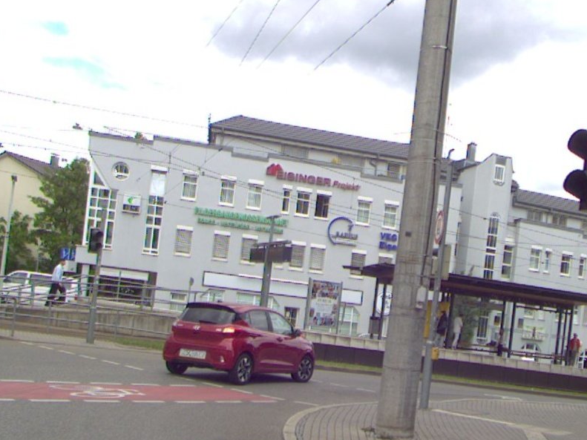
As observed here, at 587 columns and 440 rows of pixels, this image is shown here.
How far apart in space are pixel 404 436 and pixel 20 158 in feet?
197

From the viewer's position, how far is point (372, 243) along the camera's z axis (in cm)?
4649

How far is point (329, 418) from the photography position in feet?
32.8

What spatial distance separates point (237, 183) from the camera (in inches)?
1805

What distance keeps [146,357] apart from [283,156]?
3462 centimetres

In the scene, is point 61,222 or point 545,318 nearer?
point 545,318

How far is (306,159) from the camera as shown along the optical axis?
4677cm

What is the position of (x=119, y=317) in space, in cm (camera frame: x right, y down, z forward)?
(-581, 318, 2486)

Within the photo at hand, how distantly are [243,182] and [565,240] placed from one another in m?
23.8

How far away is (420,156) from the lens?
927cm

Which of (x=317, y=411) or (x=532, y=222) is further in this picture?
(x=532, y=222)

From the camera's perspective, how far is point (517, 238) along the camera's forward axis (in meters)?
51.2

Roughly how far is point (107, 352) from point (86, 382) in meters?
5.69

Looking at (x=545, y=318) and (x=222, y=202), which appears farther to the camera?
(x=545, y=318)

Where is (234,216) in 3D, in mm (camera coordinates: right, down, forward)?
(-3522, -129, 45539)

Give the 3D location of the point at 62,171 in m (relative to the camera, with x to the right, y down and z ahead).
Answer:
(-16.71, -3.24, 55.88)

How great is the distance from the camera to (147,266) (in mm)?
44770

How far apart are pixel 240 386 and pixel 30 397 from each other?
4756 millimetres

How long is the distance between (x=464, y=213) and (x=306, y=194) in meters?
11.5

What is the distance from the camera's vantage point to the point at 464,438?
9.28 meters

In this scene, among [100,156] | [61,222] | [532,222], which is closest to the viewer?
[100,156]

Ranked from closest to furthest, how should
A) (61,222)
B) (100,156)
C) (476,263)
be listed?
(100,156), (476,263), (61,222)

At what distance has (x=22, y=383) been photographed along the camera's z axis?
34.2ft
